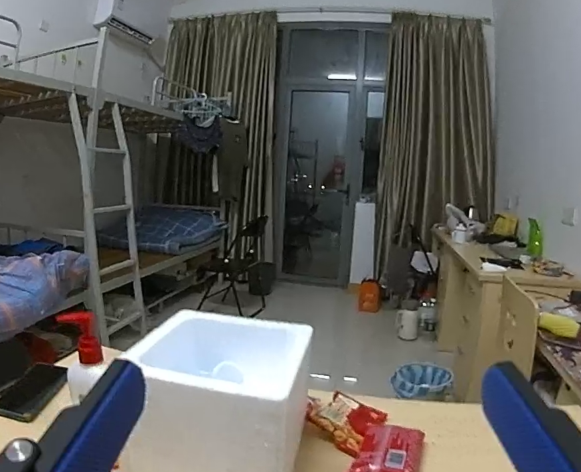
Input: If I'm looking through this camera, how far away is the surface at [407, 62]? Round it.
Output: About 350 centimeters
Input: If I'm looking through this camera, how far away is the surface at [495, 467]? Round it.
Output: About 42 centimeters
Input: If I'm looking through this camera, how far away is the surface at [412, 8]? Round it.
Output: About 343 centimeters
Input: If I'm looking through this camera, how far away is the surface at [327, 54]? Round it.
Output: About 383 centimeters
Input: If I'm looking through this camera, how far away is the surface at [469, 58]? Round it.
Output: About 334 centimeters
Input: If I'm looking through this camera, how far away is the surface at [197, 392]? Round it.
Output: About 33 centimeters
